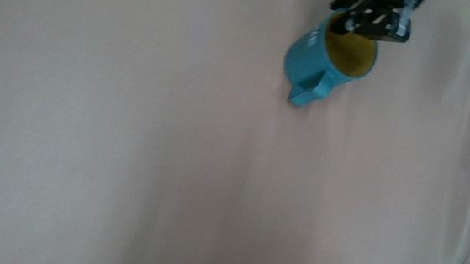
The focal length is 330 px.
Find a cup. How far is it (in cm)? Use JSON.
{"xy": [322, 60], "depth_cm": 37.0}
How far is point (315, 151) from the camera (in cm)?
46.4
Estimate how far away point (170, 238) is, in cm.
37.6
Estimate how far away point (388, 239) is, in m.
0.53
